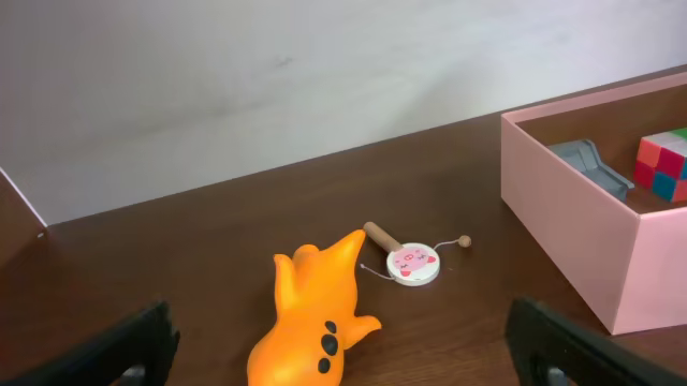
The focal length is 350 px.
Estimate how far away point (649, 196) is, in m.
0.34
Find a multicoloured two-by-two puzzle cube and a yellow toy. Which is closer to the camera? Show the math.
Multicoloured two-by-two puzzle cube: at (661, 167), depth ~ 33.5 cm
Yellow toy: at (296, 355), depth ~ 21.6 cm
Depths: 21.6 < 33.5
Answer: yellow toy
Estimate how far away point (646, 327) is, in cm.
23.5
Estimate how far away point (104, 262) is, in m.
0.49
